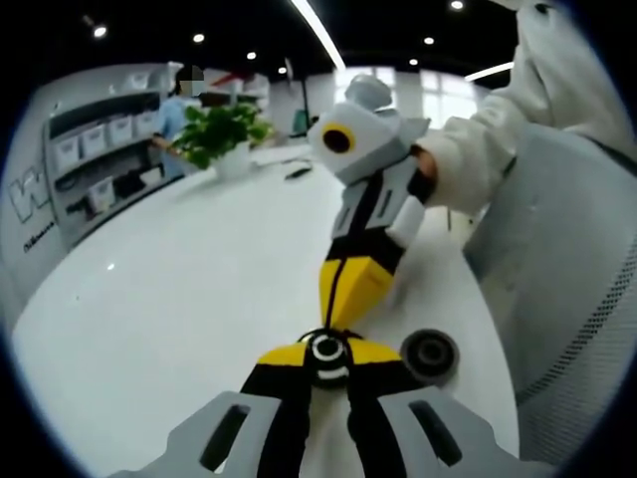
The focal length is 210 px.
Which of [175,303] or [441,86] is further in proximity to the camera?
[441,86]

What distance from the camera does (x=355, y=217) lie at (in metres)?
0.163

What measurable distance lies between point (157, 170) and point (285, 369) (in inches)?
107.84

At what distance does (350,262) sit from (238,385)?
11.5 centimetres

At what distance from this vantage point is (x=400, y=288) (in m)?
0.185

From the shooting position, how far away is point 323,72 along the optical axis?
12.405 ft

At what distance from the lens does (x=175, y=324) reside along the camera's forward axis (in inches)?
6.16

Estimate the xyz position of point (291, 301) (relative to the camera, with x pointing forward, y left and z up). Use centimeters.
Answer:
(18.3, 3.0, -5.1)

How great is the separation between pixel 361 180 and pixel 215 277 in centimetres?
18.7

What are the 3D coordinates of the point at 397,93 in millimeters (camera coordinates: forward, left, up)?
(3645, -1626, 3357)

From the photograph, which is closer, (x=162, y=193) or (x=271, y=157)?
(x=162, y=193)

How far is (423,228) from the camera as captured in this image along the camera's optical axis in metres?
0.277

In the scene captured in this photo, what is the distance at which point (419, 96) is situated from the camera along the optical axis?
3535mm

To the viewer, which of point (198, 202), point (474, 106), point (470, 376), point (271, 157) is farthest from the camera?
point (474, 106)

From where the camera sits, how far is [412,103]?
12.004 feet

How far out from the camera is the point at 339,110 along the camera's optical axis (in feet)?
0.441

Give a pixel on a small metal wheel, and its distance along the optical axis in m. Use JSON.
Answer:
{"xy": [326, 350], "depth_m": 0.121}

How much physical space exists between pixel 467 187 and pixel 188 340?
30.6 centimetres
